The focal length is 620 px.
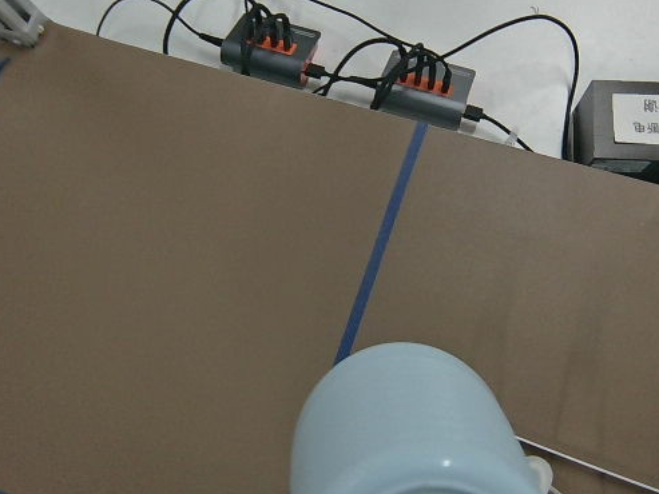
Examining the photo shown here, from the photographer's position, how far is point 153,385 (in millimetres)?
515

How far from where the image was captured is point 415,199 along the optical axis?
0.524 metres

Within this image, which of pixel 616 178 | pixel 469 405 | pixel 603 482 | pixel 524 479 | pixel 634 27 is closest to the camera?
pixel 524 479

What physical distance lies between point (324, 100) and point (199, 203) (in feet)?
0.470

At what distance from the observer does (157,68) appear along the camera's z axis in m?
0.581

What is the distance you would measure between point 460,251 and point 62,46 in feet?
1.379

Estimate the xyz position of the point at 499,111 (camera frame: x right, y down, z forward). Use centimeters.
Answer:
(17.9, -14.3, 63.9)

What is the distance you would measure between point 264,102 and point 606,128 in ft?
1.035

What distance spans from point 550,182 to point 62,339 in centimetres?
43.1

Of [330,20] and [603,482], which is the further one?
[330,20]

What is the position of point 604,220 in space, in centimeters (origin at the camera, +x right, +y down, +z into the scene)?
(22.9, -2.2, 50.0)

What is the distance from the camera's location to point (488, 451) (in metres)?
0.146

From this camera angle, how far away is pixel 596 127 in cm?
55.5

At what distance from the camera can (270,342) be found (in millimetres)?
512

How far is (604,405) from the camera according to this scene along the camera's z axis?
46.9 cm

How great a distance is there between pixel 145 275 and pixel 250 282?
0.091 m

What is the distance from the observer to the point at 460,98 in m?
0.621

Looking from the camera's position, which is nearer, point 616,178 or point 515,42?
point 616,178

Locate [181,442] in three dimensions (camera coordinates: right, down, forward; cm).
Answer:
(-11.7, 15.5, 50.2)

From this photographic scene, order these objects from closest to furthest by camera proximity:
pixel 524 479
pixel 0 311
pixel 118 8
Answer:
pixel 524 479, pixel 0 311, pixel 118 8

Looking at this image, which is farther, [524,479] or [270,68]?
[270,68]

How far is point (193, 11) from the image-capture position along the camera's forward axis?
2.332 ft

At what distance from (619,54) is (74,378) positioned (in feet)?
2.025
